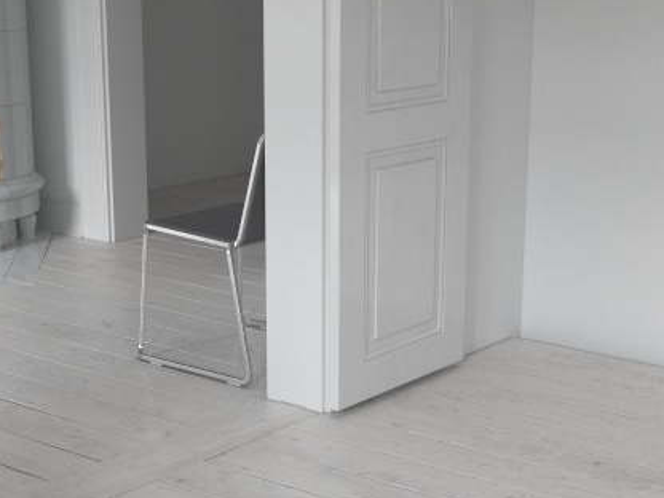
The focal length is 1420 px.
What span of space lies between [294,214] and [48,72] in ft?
9.05

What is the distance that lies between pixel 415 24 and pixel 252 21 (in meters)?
4.17

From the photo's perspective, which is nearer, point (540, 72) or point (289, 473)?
point (289, 473)

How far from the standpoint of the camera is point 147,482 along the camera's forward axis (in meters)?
3.67

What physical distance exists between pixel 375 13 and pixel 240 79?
4246mm

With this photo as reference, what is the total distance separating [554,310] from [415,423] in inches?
41.2

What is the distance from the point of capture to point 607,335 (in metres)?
4.84

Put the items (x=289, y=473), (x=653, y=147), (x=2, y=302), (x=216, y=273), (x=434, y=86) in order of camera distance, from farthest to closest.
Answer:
(x=216, y=273), (x=2, y=302), (x=653, y=147), (x=434, y=86), (x=289, y=473)

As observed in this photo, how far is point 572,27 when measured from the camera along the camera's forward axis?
4.73 meters

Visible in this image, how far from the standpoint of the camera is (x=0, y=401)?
170 inches

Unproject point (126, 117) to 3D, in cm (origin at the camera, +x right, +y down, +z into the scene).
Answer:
(-92, -59, 646)

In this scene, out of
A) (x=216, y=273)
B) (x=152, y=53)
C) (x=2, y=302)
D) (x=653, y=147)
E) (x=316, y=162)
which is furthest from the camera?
(x=152, y=53)

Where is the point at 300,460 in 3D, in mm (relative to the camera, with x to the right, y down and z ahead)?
(-84, 573, 3819)

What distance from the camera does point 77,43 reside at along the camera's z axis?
638 centimetres

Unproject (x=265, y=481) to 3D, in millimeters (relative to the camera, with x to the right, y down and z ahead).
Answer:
(-172, 605, 3677)

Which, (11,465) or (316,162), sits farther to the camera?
(316,162)

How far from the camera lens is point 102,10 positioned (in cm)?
628

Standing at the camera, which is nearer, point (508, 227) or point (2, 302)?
point (508, 227)

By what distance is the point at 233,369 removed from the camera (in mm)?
4620

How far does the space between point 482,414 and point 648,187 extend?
3.37ft

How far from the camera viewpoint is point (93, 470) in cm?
375

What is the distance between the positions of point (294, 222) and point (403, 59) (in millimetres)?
570

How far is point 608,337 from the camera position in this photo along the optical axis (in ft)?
15.9
